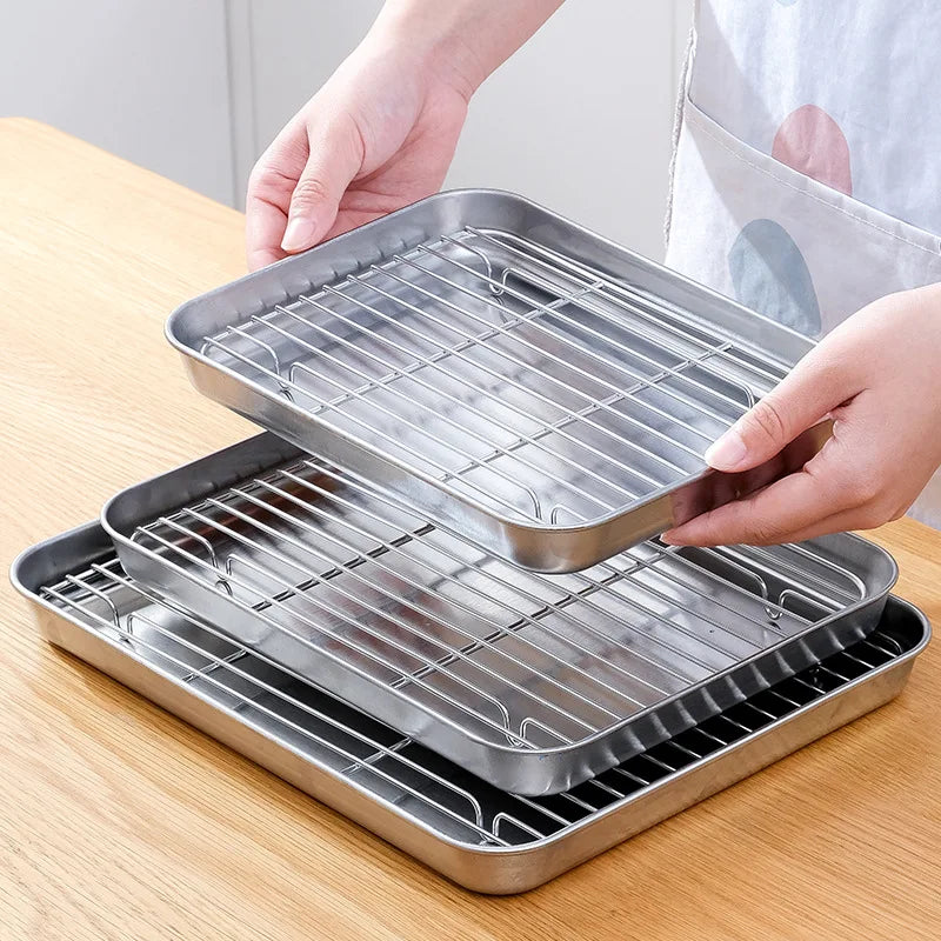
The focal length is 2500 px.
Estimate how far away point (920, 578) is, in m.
1.173
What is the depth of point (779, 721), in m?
1.033
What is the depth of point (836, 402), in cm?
103.7
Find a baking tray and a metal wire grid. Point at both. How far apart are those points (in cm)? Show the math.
Baking tray: at (414, 771), depth ≈ 102.9 cm
Metal wire grid: at (399, 753), depth ≈ 103.9 cm
Gap across the image ≈ 0.9 cm
Depth gap = 103.9 - 102.9 = 1.0 cm
Distance = √(gap across the image² + depth gap²) = √(0.9² + 1.0²) = 1.3 cm
